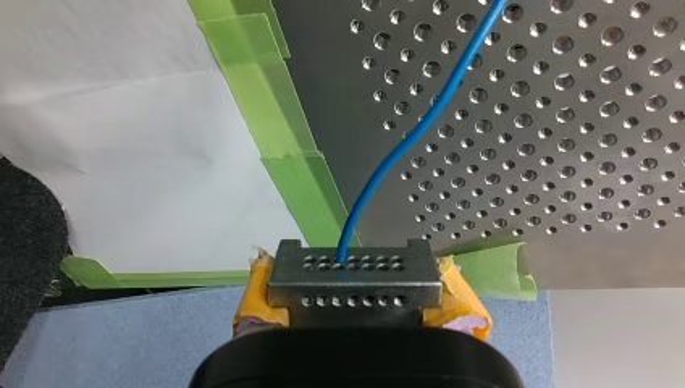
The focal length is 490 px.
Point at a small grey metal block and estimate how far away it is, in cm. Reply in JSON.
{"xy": [372, 291], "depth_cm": 11.7}
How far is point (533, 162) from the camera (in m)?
0.279
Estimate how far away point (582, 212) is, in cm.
30.0
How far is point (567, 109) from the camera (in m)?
0.249
